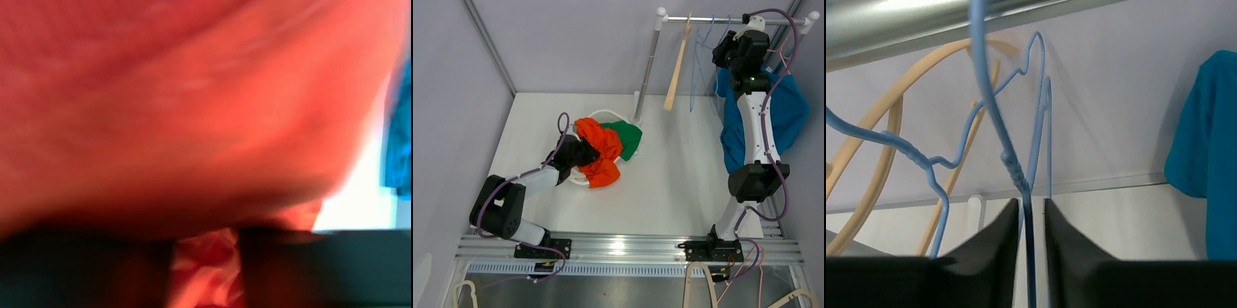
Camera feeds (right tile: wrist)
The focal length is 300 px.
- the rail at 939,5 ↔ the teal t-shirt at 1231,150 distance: 32.7 cm
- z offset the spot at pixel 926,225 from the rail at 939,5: 57.2 cm
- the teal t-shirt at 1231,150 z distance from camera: 30.8 cm
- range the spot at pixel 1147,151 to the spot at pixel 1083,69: 22.0 cm
